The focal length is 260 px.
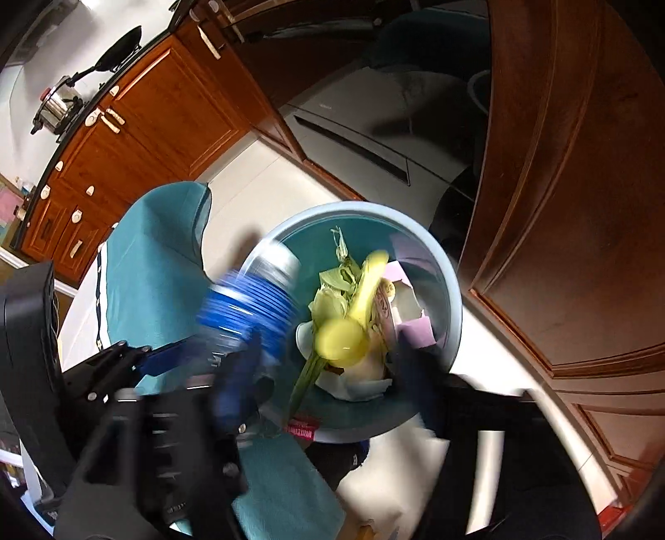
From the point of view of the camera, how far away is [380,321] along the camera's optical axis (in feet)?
0.972

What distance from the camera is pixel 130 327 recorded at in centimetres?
24.2

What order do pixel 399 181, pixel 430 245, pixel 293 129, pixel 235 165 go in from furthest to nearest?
pixel 235 165
pixel 293 129
pixel 399 181
pixel 430 245

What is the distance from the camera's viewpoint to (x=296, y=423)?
0.200m

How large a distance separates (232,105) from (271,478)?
4.016 feet

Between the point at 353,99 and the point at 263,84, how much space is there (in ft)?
1.170

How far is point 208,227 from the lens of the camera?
101.6 cm

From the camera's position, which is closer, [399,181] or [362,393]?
[362,393]

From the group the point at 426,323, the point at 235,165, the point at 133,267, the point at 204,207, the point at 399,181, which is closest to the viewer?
the point at 426,323

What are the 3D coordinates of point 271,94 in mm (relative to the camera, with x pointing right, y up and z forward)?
(-145, 438, 521)

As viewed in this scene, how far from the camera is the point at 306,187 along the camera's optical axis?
0.901m

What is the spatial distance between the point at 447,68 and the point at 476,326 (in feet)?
1.863

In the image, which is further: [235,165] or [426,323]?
[235,165]

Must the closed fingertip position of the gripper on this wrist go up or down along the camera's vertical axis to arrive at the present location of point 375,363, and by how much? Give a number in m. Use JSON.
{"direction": "down", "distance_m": 0.081}

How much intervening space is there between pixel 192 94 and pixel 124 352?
1099 millimetres

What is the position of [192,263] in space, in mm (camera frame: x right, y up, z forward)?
(-230, 10, 388)

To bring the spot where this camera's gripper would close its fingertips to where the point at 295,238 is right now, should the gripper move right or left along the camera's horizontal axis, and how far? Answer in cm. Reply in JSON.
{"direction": "left", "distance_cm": 4.0}

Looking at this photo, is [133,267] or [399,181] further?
[399,181]

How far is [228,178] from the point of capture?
1.101 meters

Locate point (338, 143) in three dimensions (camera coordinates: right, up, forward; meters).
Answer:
(0.019, 0.257, 0.479)

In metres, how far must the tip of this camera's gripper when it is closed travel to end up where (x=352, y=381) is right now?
0.203

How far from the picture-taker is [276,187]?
0.956 metres

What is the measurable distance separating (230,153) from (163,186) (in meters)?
0.798

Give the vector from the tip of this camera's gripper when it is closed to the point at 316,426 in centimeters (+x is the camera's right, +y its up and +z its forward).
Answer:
(-1.3, -10.1, 6.4)

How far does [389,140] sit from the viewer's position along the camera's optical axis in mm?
326

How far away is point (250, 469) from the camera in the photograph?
17.2 centimetres

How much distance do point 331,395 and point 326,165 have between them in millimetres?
591
